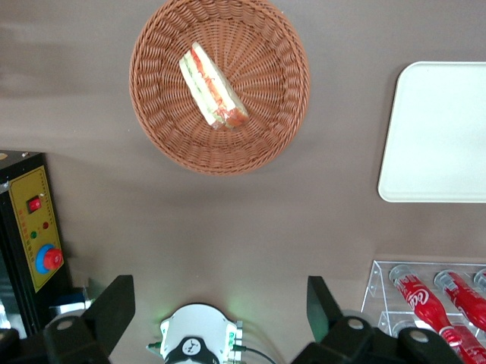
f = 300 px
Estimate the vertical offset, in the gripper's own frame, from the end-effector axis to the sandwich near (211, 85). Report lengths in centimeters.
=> You'd move 15.4 cm up.
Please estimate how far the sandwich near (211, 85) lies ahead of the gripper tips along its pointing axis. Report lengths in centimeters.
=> Around 29.9 cm to go.
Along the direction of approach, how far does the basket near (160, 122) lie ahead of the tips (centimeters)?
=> 38.2 cm or so.
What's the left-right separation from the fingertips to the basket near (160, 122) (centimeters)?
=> 13.6 cm left or so.
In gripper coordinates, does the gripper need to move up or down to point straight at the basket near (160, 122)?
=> It's up in the gripper's frame.
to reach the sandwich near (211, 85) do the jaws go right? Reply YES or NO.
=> NO
